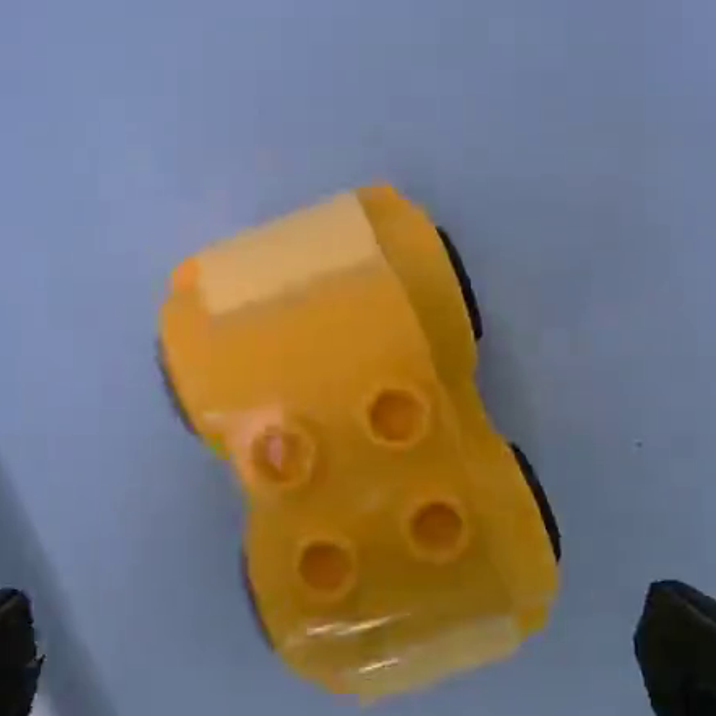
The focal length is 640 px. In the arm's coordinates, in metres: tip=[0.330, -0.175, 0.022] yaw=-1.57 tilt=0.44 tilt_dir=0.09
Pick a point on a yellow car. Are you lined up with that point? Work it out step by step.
Yellow car: at (349, 448)
Where the gripper would land: (341, 606)
Error right in the picture ≈ 0.001 m
Error up in the picture ≈ 0.025 m
Picture right, in the arm's axes = (cos(yaw), sin(yaw)) = (cos(-1.57), sin(-1.57)) = (0.001, -1.000)
Picture up, in the arm's axes = (-sin(yaw), cos(yaw)) = (1.000, 0.001)
Move = error right · picture right + error up · picture up = 0.001 · (0.001, -1.000) + 0.025 · (1.000, 0.001) = (0.025, -0.001) m
New position = tip + move = (0.330, -0.175) + (0.025, -0.001) = (0.355, -0.176) m
Distance to move = √(0.025² + (-0.001)²) = 0.025 m
Lined up (within 0.02 m)? 0.025 ≥ 0.02, so no
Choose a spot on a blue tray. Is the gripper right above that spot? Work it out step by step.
Blue tray: at (690, 317)
Where the gripper would land: (341, 606)
Error right in the picture ≈ 0.078 m
Error up in the picture ≈ 0.049 m
Picture right, in the arm's axes = (cos(yaw), sin(yaw)) = (cos(-1.57), sin(-1.57)) = (0.001, -1.000)
Picture up, in the arm's axes = (-sin(yaw), cos(yaw)) = (1.000, 0.001)
Move = error right · picture right + error up · picture up = 0.078 · (0.001, -1.000) + 0.049 · (1.000, 0.001) = (0.049, -0.078) m
New position = tip + move = (0.330, -0.175) + (0.049, -0.078) = (0.379, -0.253) m
Distance to move = √(0.049² + (-0.078)²) = 0.092 m
Lined up (within 0.02 m)? 0.092 ≥ 0.02, so no
